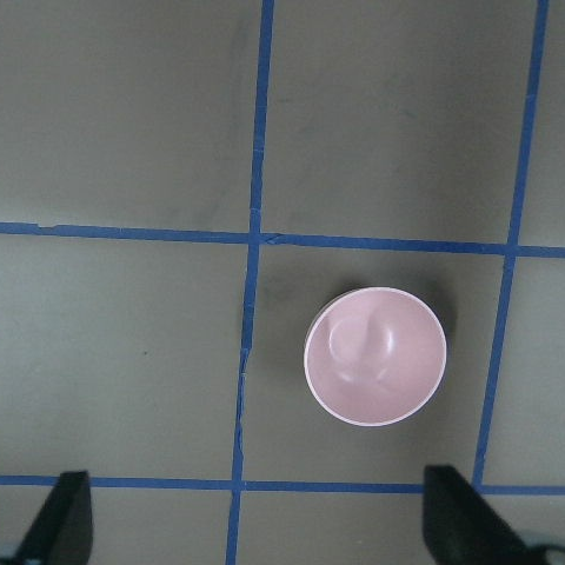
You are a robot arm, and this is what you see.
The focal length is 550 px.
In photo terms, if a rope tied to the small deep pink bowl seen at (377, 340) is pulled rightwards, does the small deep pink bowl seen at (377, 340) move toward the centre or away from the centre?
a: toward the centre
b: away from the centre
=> b
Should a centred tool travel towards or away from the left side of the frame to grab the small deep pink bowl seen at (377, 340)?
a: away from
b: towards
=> a
